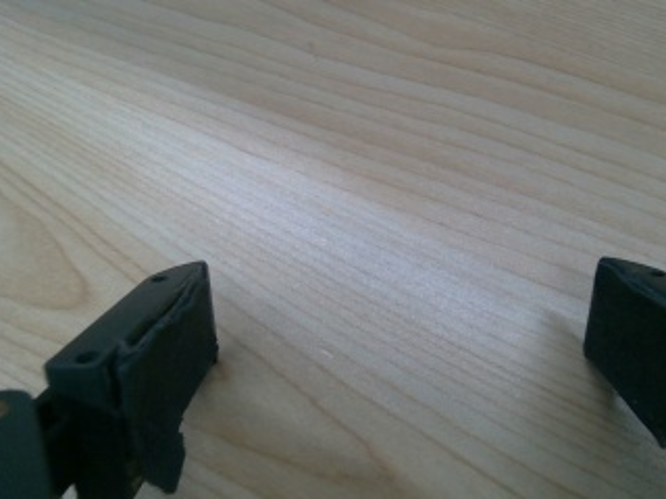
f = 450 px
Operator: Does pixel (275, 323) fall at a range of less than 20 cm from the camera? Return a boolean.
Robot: True
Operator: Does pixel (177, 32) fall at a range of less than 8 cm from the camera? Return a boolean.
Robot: False
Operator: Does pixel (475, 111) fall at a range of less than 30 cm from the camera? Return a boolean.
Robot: True
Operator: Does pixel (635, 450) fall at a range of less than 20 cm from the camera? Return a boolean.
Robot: True
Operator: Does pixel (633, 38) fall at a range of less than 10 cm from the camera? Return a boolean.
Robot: False
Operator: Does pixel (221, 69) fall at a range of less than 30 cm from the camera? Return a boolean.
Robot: True
